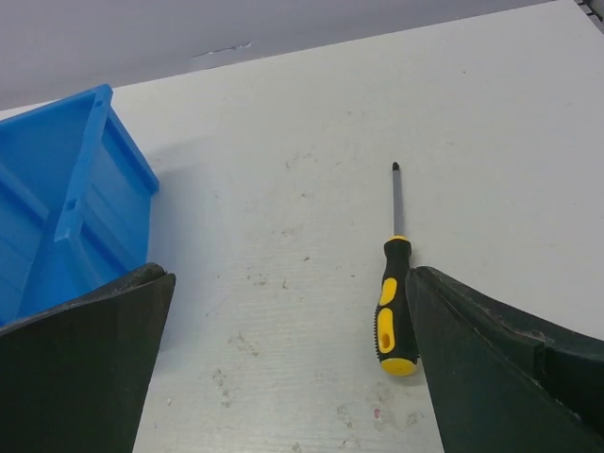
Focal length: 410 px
Query: Locate a screwdriver and estimate the distance from the camera (centimeters). It may not be in the frame, in which case answer "not visible".
Result: (395,302), 26 cm
